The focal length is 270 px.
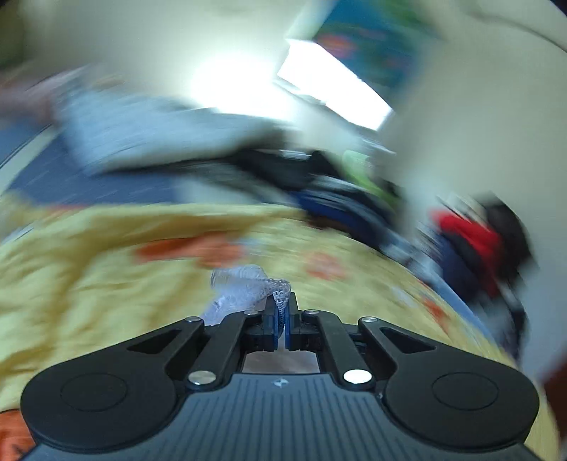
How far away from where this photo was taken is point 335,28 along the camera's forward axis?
154.6 cm

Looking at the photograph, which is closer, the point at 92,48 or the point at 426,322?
the point at 426,322

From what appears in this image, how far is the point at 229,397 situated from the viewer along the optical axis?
2.10 inches

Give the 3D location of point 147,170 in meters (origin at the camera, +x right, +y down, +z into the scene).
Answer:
(-0.298, -0.148, 0.533)

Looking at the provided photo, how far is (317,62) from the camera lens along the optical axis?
1722 millimetres

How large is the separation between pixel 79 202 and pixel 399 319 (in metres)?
0.608

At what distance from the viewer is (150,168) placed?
1.797ft

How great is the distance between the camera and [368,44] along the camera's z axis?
1.709 metres

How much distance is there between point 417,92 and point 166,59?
2.368 m

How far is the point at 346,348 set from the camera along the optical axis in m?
0.073

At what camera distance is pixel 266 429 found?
44mm

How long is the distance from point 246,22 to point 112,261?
1.802m

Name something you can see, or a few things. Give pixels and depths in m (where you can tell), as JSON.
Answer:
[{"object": "bedspread", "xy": [88, 269], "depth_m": 0.236}, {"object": "cloth", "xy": [245, 287]}]

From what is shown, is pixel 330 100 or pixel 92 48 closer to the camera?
pixel 92 48

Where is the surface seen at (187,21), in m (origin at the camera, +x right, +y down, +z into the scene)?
(-0.583, -1.351, 1.188)

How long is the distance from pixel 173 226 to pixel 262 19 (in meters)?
1.769

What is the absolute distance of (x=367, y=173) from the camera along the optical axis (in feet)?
6.752

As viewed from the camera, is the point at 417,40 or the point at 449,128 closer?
the point at 417,40
